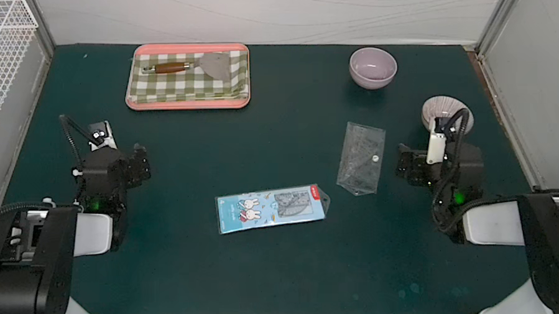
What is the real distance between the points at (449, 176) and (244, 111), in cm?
50.0
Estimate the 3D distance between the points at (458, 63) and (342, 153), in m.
0.461
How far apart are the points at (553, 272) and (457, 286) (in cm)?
40.6
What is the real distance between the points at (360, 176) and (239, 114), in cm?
32.1
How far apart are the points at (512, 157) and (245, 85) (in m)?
0.642
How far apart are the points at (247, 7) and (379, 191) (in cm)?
54.7
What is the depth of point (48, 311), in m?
0.447
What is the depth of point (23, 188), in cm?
97.5
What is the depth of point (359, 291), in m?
0.838
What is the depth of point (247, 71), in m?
1.167
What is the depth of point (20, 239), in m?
0.523
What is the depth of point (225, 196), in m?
0.955
